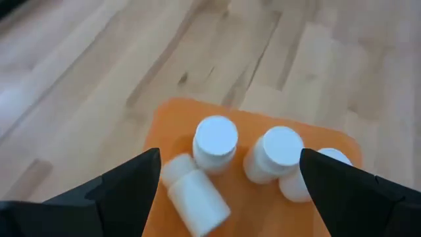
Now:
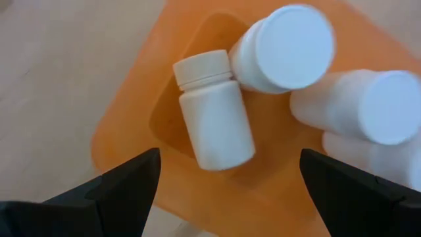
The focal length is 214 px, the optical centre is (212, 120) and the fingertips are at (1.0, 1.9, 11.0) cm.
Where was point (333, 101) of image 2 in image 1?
[256, 155]
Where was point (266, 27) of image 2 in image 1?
[198, 130]
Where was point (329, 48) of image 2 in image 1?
[234, 130]
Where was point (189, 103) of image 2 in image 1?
[173, 192]
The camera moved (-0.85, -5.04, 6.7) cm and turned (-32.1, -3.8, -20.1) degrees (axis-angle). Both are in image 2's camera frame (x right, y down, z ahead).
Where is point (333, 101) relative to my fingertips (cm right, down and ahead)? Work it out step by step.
In image 1: (256, 155)
Lens distortion: small
With the camera's turn undone = (256, 155) rotated by (32.1, 3.8, 20.1) degrees = (280, 50)
Parallax in x = 280 - 333 = -53 px
Pixels from centre = 280 - 212 = 68 px
Depth = (focal length * move right - pixels from centre * move ahead) / parallax = (214 * (-0.85) - 68 * 6.7) / (-53) = (-181.9 - 455.6) / (-53) = -637.5 / (-53) = 12.0 cm
Right of the camera = (x - centre x) * depth / focal length = (333 - 212) * 12.0 / 214 = 6.8 cm
Down from the camera = (y - centre y) * depth / focal length = (101 - 120) * 12.0 / 214 = -1.1 cm
From the fingertips = (right, down, depth) - fingertips = (6.8, -1.1, 12.0) - (1.0, 1.9, 11.0) = (5.8, -3.0, 1.0) cm
Would the fingertips close on that exact spot? no
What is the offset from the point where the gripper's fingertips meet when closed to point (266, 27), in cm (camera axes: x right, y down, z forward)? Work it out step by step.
In image 1: (198, 130)
Lens distortion: small
With the camera's turn undone = (198, 130) rotated by (32.1, 3.8, 20.1) degrees = (232, -2)
Parallax in x = 232 - 266 = -34 px
Pixels from centre = 232 - 212 = 20 px
Depth = (focal length * move right - pixels from centre * move ahead) / parallax = (214 * (-0.85) - 20 * 6.7) / (-34) = (-181.9 - 134) / (-34) = -315.9 / (-34) = 9.3 cm
Right of the camera = (x - centre x) * depth / focal length = (266 - 212) * 9.3 / 214 = 2.3 cm
Down from the camera = (y - centre y) * depth / focal length = (27 - 120) * 9.3 / 214 = -4.0 cm
From the fingertips = (right, down, depth) - fingertips = (2.3, -4.0, 9.3) - (1.0, 1.9, 11.0) = (1.3, -5.9, -1.7) cm
Would the fingertips close on that exact spot? no
